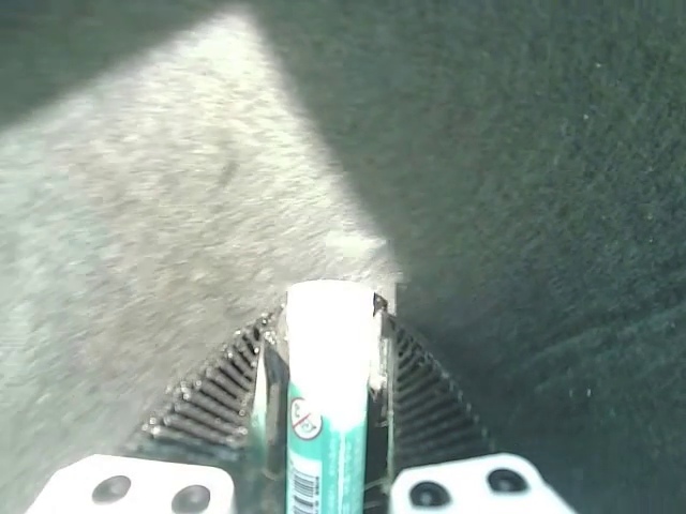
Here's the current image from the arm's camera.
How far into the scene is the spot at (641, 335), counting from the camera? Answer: 14.4 centimeters.
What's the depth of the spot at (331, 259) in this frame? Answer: 14.1 centimeters.
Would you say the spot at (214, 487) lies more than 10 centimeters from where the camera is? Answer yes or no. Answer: No.
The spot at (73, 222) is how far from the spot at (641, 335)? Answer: 16.9 centimeters.
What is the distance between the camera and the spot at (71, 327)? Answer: 14.5 centimeters.
